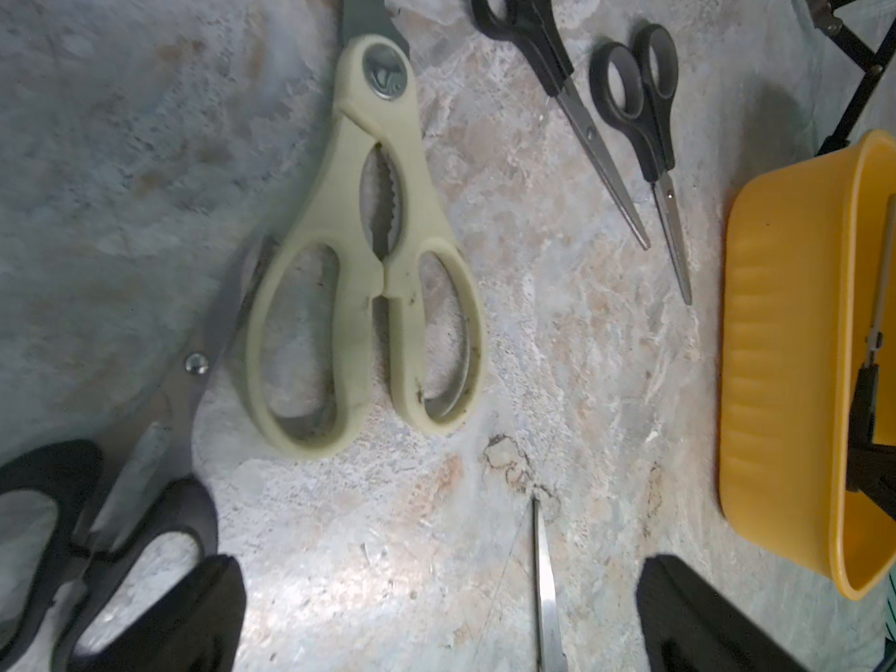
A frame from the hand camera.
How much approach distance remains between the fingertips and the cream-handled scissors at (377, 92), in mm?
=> Around 89 millimeters forward.
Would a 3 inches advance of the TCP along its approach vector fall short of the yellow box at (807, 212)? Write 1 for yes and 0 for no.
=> 1
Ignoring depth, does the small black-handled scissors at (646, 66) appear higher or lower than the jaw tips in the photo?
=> In the photo, the small black-handled scissors at (646, 66) appears higher than the jaw tips.
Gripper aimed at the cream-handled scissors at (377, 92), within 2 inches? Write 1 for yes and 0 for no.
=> 0
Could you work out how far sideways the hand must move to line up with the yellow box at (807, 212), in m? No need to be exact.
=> It's 0.20 meters right.
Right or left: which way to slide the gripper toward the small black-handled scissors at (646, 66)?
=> Right, judging by the image.
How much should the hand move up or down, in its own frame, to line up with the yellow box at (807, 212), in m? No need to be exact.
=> Shift 0.04 meters up.
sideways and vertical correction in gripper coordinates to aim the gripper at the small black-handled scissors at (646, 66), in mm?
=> Go 101 millimeters right and 99 millimeters up.
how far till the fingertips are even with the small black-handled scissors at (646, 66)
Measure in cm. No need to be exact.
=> About 18 centimeters, forward only.
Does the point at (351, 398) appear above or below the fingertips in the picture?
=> In the picture, the point at (351, 398) is above the fingertips.
